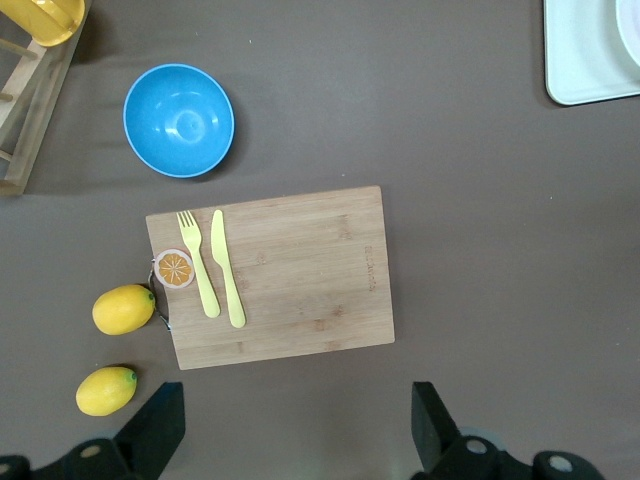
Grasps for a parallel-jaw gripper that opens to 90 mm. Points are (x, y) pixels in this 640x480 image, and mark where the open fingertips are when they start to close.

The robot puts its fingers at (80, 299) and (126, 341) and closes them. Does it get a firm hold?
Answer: No

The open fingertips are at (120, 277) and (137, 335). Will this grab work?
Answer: Yes

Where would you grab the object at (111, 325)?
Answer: [[107, 282], [149, 329]]

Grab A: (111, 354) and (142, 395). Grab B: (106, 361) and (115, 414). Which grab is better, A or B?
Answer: B

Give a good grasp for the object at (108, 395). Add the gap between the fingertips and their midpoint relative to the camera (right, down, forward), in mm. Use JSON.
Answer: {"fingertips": [[85, 368], [134, 404]], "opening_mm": 88, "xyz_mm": [-316, 212, 571]}

